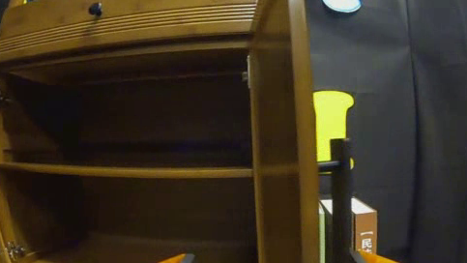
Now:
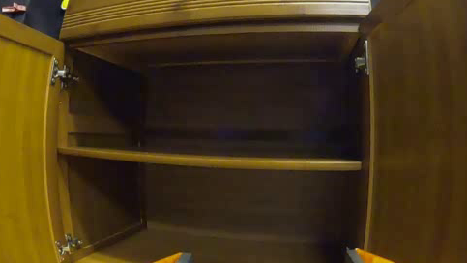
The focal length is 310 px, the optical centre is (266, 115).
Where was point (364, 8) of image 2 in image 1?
[250, 24]
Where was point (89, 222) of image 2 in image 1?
[29, 232]
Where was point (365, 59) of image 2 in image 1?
[248, 73]
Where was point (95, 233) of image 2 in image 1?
[36, 242]
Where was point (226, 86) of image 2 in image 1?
[146, 101]
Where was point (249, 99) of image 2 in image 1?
[167, 112]
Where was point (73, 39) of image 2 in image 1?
[4, 63]
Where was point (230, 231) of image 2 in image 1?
[161, 238]
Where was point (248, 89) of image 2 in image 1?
[166, 103]
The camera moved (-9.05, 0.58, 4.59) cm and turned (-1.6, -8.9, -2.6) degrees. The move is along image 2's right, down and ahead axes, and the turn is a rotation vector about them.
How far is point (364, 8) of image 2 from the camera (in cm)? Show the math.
Same point in image 1: (250, 24)
Lens distortion: too large to triangulate
Depth ≈ 42.8 cm
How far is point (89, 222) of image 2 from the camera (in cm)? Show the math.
Same point in image 1: (29, 232)
Lens distortion: too large to triangulate
Depth ≈ 55.3 cm
